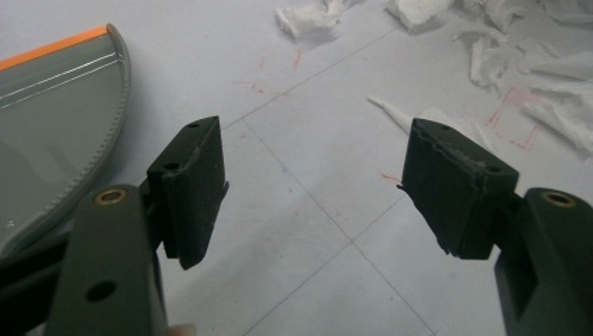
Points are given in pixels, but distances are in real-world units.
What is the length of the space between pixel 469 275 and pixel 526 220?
86 millimetres

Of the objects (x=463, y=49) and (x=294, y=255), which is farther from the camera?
(x=463, y=49)

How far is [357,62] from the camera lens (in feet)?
0.673

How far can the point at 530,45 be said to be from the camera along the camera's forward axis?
0.705 feet

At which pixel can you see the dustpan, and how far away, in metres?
(56, 119), 0.174 metres

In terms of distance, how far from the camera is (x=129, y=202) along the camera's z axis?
0.245 ft

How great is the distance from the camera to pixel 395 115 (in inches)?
7.20

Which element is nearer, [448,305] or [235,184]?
[448,305]

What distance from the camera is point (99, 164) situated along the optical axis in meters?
0.132

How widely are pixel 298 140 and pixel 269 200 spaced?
0.131ft

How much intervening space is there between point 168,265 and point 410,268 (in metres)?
0.111

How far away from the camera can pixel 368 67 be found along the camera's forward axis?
20.3 centimetres

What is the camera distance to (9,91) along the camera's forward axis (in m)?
0.182

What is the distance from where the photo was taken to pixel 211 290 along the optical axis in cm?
13.3

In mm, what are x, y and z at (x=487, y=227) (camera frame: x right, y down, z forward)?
(50, 15, 79)

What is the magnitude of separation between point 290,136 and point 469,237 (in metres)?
0.112

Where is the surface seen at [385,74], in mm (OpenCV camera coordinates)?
(58, -62, 200)

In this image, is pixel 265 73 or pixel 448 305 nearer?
pixel 448 305
